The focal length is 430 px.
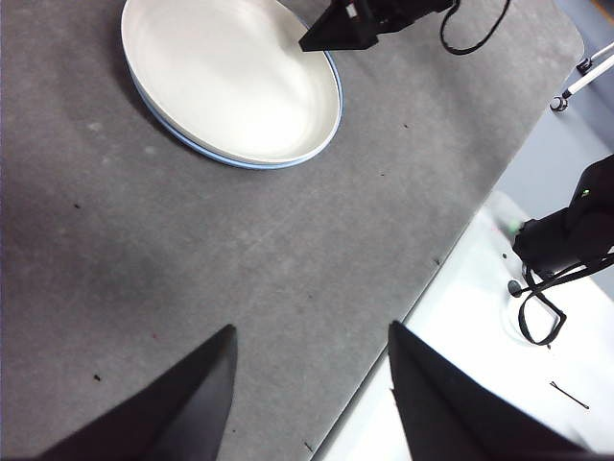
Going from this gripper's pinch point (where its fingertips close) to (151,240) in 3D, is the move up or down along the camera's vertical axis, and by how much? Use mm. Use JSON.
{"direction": "up", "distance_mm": 22}

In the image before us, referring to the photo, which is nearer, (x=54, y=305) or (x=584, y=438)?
(x=54, y=305)

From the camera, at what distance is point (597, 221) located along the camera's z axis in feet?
1.342

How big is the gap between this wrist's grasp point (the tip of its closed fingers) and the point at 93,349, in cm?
22.8

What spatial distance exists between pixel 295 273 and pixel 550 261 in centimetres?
28.1

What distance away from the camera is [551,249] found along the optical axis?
1.512 feet

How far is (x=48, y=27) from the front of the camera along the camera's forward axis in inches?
13.98

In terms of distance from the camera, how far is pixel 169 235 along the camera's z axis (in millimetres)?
339

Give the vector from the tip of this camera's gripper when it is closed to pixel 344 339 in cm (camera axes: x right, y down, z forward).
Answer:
(2.5, 6.4, 25.2)

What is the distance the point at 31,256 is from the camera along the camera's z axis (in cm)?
29.2

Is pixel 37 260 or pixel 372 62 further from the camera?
pixel 372 62

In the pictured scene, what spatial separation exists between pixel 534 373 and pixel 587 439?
9.1cm

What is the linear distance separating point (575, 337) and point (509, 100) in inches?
12.76

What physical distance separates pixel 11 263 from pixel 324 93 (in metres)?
0.305

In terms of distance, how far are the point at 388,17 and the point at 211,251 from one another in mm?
261

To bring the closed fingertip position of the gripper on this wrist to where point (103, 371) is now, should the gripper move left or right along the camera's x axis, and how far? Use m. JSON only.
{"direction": "left", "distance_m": 0.140}

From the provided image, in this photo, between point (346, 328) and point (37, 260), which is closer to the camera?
point (37, 260)

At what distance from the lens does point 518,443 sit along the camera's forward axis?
0.223ft

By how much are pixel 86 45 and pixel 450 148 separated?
0.389m

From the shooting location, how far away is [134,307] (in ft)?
1.018

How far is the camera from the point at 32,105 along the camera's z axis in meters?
0.327

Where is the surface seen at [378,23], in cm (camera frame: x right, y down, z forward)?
(5.9, -18.9, 39.9)

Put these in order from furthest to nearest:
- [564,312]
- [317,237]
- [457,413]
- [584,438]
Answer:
[564,312] → [584,438] → [317,237] → [457,413]

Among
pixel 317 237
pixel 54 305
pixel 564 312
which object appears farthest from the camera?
pixel 564 312

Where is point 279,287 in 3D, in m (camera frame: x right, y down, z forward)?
(-0.029, 0.048, 0.366)

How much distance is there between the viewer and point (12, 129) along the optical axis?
0.315 meters

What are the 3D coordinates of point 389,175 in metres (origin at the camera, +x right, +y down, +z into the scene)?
(0.080, -0.060, 0.465)
